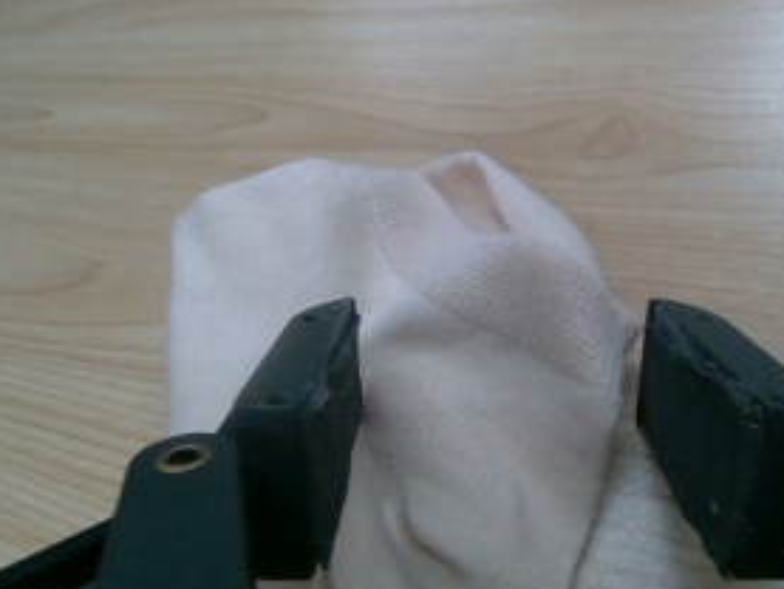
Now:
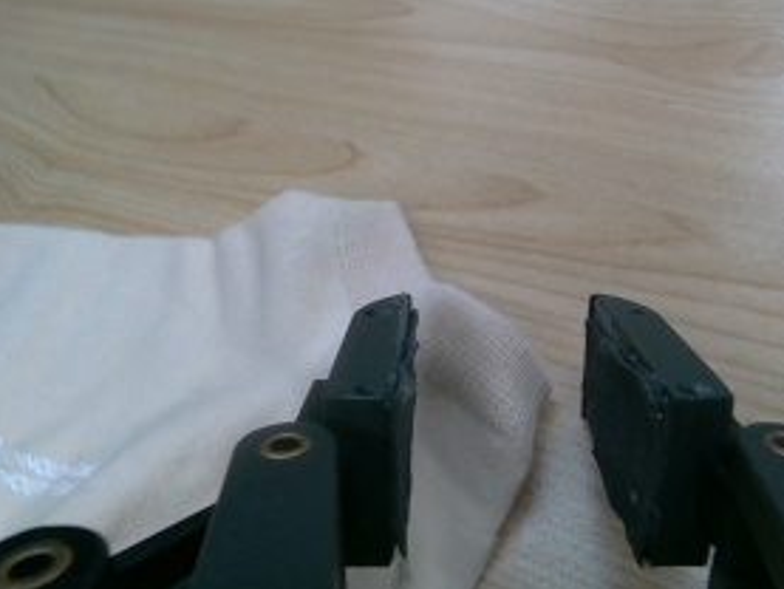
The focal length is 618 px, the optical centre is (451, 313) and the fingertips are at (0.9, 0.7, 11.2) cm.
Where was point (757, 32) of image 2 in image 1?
[603, 105]
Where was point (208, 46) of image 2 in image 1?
[67, 178]
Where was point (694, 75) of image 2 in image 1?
[542, 163]
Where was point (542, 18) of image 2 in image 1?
[390, 111]
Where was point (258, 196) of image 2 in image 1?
[111, 353]
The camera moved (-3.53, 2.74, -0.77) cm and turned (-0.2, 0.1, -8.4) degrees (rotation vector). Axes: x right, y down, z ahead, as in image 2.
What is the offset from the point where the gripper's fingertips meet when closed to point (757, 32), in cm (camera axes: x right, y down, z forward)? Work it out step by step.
Match in image 1: (603, 105)
Lens distortion: small
Without the rotation = (603, 105) rotated by (0.2, -0.1, 8.4) degrees = (631, 127)
Parallax in x = 631 - 757 = -126 px
Pixels from centre = 631 - 451 = 180 px
Depth = (focal length * move right - pixels from centre * move ahead) / parallax = (618 * (-3.53) - 180 * (-0.77)) / (-126) = (-2181.54 - (-138.6)) / (-126) = -2042.94 / (-126) = 16.2 cm
Right of the camera: about 8.1 cm
Down from the camera: about -7.5 cm
From the fingertips = (right, down, depth) - fingertips = (8.1, -7.5, 16.2) - (0.9, 0.7, 11.2) = (7.2, -8.2, 5.0) cm
Would the fingertips close on that exact spot? no
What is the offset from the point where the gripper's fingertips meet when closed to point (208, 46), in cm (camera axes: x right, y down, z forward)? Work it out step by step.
Match in image 1: (67, 178)
Lens distortion: small
Without the rotation = (67, 178) rotated by (0.2, -0.1, 8.4) degrees = (89, 121)
Parallax in x = 89 - 208 = -119 px
Pixels from centre = 89 - 451 = -362 px
Depth = (focal length * move right - pixels from centre * move ahead) / parallax = (618 * (-3.53) - (-362) * (-0.77)) / (-119) = (-2181.54 - 278.74) / (-119) = -2460.28 / (-119) = 20.7 cm
Right of the camera = (x - centre x) * depth / focal length = (208 - 451) * 20.7 / 618 = -8.1 cm
Down from the camera = (y - centre y) * depth / focal length = (46 - 313) * 20.7 / 618 = -8.9 cm
From the fingertips = (right, down, depth) - fingertips = (-8.1, -8.9, 20.7) - (0.9, 0.7, 11.2) = (-9.0, -9.6, 9.5) cm
Would the fingertips close on that exact spot? no
